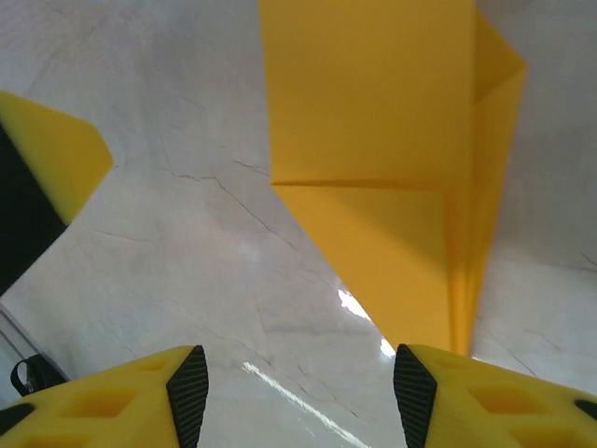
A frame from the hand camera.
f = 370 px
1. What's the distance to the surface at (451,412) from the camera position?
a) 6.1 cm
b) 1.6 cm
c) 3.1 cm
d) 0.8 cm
a
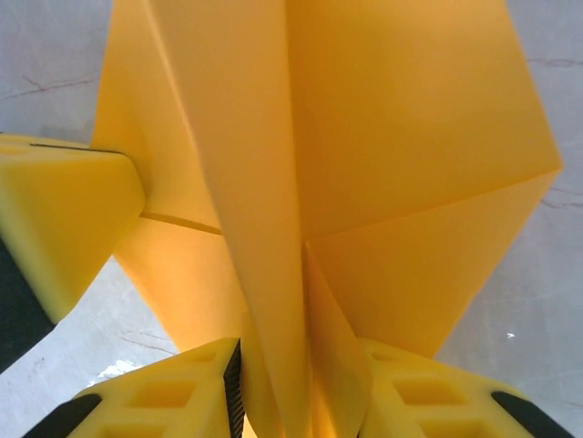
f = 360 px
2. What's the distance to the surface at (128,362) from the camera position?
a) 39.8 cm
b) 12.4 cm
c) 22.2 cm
b
